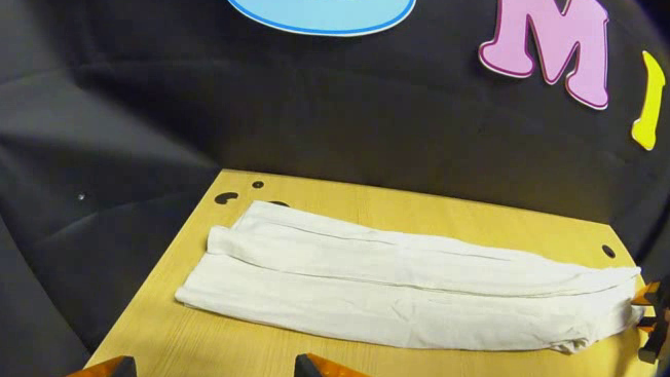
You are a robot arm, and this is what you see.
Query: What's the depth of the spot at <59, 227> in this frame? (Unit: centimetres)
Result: 47.7 cm
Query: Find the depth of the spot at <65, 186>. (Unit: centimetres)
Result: 47.9 cm
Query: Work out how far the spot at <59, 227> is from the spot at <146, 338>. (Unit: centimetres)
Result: 39.4 cm
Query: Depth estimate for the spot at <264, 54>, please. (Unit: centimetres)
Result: 47.4 cm
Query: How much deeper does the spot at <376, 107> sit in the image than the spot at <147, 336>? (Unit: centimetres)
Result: 24.4 cm
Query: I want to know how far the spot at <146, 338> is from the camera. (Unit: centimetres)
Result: 30.0 cm
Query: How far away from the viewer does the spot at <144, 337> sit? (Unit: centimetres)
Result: 30.0 cm
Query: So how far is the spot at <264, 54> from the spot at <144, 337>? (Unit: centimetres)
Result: 49.0 cm
